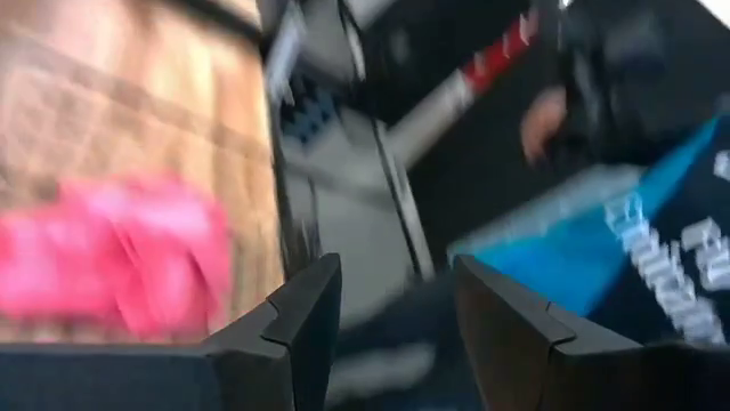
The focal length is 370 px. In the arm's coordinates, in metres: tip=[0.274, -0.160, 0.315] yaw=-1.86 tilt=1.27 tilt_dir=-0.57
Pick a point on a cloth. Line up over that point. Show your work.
Cloth: pixel (115, 258)
Going straight down, the gripper lands: below the picture
Offset right in the picture: about -0.068 m
Offset up in the picture: about 0.121 m
Picture right, in the arm's axes = (cos(yaw), sin(yaw)) = (cos(-1.86), sin(-1.86)) = (-0.285, -0.958)
Picture up, in the arm's axes = (-sin(yaw), cos(yaw)) = (0.958, -0.285)
Move = offset right * picture right + offset up * picture up = -0.068 * (-0.285, -0.958) + 0.121 * (0.958, -0.285) = (0.135, 0.031) m
Goal = tip + move = (0.274, -0.160) + (0.135, 0.031) = (0.409, -0.129) m
Distance to move = sqrt(0.135^2 + 0.031^2) = 0.139 m
Already lined up (within 0.02 m)? 0.139 >= 0.02, so no
